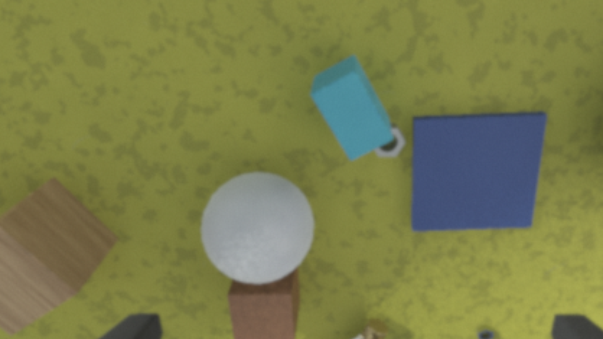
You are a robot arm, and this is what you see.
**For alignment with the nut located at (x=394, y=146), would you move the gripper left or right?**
right

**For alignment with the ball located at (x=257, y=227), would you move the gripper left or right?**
left

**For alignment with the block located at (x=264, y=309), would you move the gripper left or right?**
left

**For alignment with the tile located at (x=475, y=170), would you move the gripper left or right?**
right

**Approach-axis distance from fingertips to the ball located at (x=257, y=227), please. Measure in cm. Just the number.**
11.5

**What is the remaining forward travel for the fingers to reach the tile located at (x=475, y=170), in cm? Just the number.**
16.2

